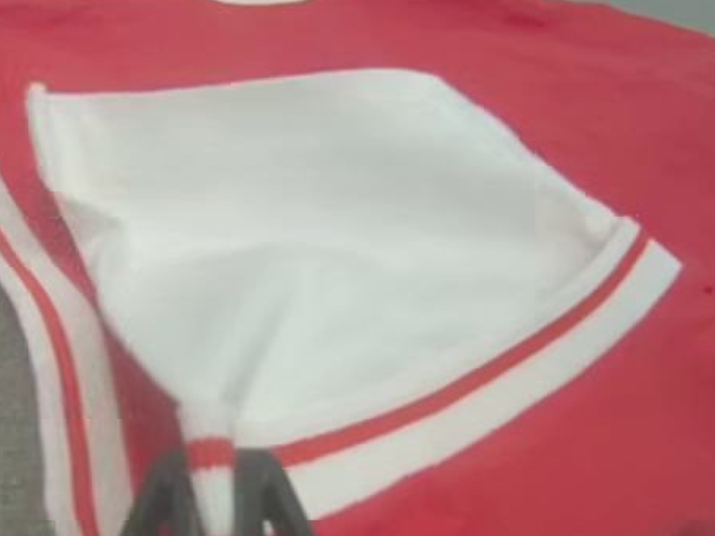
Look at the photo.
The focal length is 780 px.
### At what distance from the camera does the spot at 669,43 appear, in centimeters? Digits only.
32.0

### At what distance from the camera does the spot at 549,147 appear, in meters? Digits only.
0.249

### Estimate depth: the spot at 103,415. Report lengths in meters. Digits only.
0.140

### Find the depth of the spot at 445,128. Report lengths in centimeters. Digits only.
19.8

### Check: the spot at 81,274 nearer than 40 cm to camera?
yes

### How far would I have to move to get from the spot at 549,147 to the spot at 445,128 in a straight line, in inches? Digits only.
2.4

